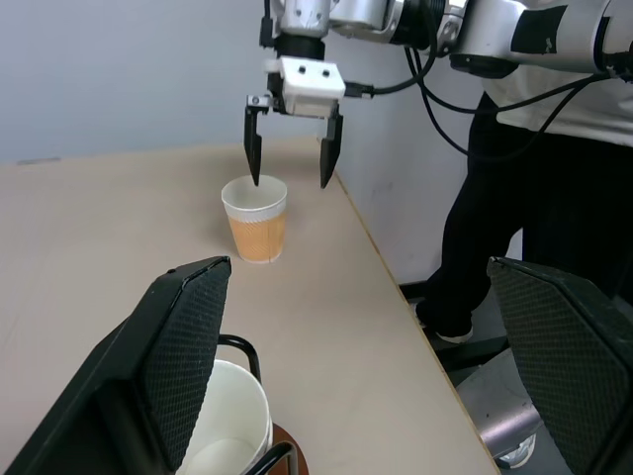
Prompt: Distance of the point at (593, 420) from the lens in cm?
Response: About 6.6 cm from the camera.

Prompt: Check whether the distance from the camera to the point at (107, 338) is below 11 cm.
Response: Yes

Prompt: the depth at the point at (346, 376) in cm?
Response: Depth: 35.0 cm.

Prompt: Which of the point at (395, 287) and the point at (286, 22) is at the front, depth-wise?
Response: Closer: the point at (286, 22)

Prompt: Camera-to-point at (330, 106) range in cm?
Response: 32.5 cm, roughly.

Prompt: From where this photo was taken, how far away is the point at (456, 48) in cm?
Response: Looks like 36.8 cm.

